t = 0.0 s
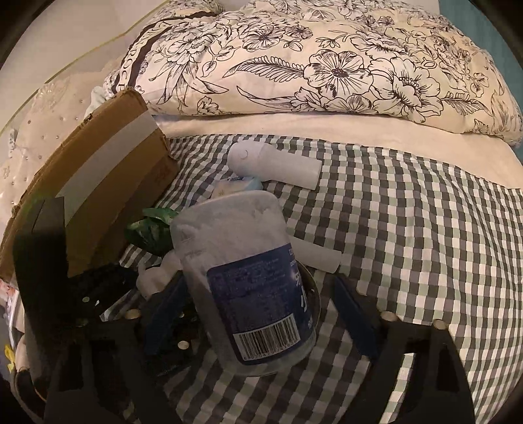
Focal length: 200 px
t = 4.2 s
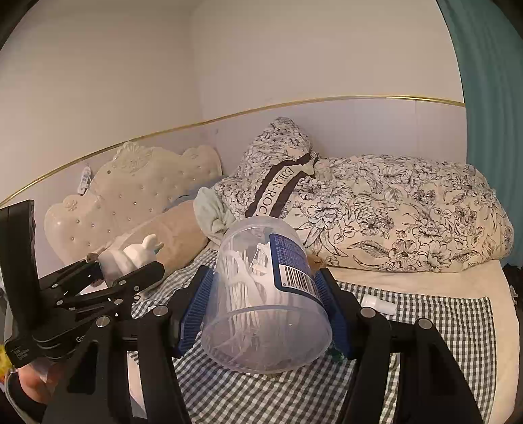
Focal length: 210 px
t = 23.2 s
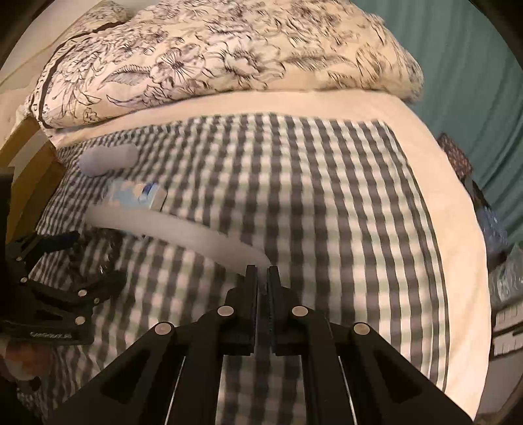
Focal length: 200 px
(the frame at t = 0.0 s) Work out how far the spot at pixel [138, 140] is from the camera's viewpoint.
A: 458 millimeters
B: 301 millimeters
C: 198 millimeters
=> C
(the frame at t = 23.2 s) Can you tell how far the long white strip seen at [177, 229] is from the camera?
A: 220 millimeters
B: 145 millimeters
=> B
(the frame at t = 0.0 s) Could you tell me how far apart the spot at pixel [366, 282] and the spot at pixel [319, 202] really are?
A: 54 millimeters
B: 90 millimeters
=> B
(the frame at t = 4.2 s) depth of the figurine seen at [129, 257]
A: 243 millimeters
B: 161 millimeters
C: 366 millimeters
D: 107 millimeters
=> B
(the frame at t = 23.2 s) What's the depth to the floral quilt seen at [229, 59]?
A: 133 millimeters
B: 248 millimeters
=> B
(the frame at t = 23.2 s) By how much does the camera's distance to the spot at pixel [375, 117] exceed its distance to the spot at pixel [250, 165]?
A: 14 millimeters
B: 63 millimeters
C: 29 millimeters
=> B
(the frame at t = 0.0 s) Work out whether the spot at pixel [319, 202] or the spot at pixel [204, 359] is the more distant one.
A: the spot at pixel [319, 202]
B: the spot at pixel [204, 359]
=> A
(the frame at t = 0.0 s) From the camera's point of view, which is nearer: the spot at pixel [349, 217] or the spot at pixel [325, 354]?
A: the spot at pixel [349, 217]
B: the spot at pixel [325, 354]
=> B
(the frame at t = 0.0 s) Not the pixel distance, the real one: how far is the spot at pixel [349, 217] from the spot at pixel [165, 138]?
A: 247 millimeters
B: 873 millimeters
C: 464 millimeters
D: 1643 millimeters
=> A
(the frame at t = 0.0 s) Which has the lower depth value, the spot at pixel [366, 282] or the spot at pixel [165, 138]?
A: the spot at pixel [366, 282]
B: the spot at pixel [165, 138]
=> A
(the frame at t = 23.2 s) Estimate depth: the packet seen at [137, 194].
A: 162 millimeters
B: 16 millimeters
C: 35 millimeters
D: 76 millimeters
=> A
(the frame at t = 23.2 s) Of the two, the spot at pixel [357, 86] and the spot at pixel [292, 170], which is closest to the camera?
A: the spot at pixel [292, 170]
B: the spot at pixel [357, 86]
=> A
